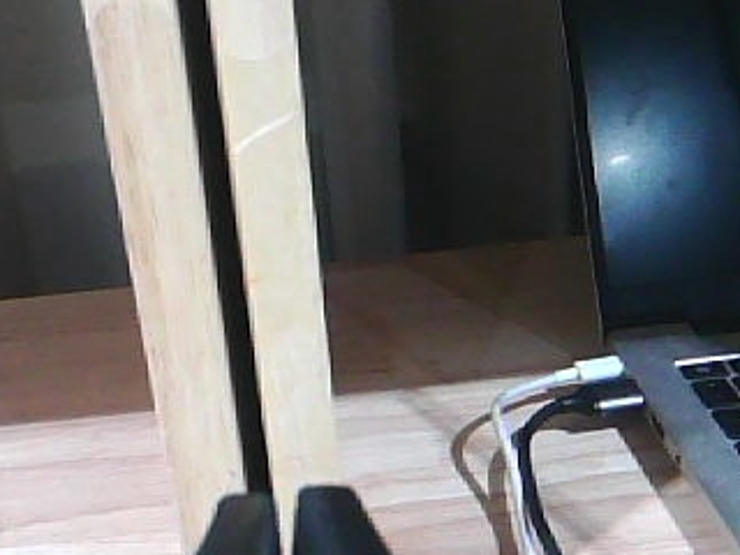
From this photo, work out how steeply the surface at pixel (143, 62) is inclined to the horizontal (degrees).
90°

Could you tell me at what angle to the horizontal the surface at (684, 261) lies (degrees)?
64°

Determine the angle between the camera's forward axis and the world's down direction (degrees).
65°

